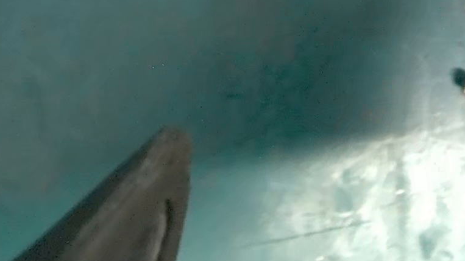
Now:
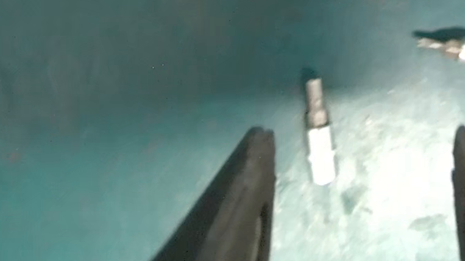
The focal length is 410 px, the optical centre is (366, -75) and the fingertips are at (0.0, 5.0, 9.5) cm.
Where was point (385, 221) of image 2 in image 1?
out of view
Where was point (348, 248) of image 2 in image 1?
out of view
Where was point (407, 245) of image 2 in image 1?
out of view
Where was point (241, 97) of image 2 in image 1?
[308, 123]
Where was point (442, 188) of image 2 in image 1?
out of view
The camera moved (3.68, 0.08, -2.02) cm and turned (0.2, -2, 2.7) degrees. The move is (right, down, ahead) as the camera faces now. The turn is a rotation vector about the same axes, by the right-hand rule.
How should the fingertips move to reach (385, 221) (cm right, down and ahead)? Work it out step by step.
In image 1: out of view, so can't triangulate
Depth by eye: about 15.7 cm
Right of the camera: about 0.7 cm
Down from the camera: about 10.7 cm
From the fingertips = (right, down, depth) - fingertips = (0.7, 10.7, 15.7) - (0.0, 5.0, 9.5) = (0.7, 5.7, 6.2) cm
Between the fingers? no
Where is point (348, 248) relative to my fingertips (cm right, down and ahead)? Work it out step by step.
In image 1: out of view, so can't triangulate
Depth by eye: about 15.5 cm
Right of the camera: about -0.7 cm
Down from the camera: about 11.5 cm
From the fingertips = (right, down, depth) - fingertips = (-0.7, 11.5, 15.5) - (0.0, 5.0, 9.5) = (-0.7, 6.5, 6.0) cm
Between the fingers? no
